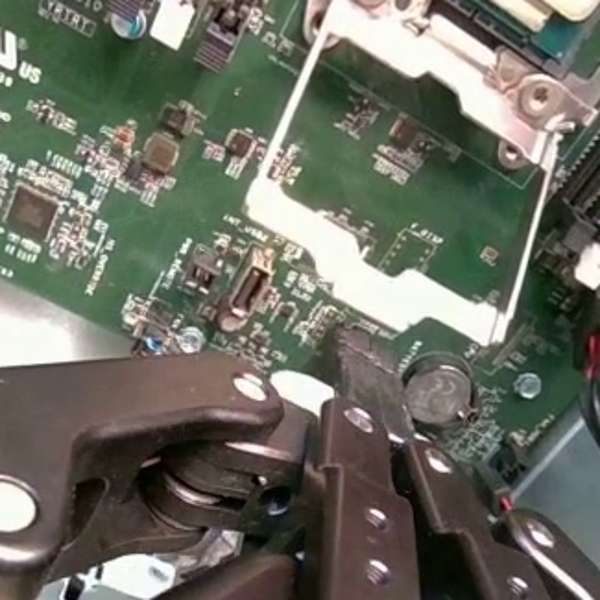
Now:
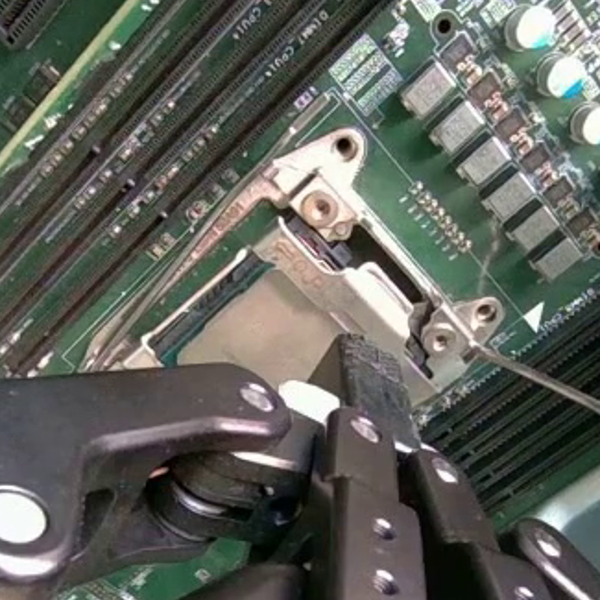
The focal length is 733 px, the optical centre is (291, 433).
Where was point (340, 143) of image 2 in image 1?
out of view
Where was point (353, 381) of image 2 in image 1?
moved
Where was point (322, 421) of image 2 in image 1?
moved
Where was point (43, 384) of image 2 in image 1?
on the gripper
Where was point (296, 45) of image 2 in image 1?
out of view
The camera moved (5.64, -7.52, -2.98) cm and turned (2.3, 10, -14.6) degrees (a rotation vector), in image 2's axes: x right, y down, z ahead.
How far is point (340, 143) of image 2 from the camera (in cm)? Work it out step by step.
Same point in image 1: out of view, so can't triangulate
Estimated depth ≈ 16.8 cm
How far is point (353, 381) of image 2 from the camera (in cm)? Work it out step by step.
Same point in image 1: it moved, so can't triangulate
Estimated depth ≈ 14.0 cm
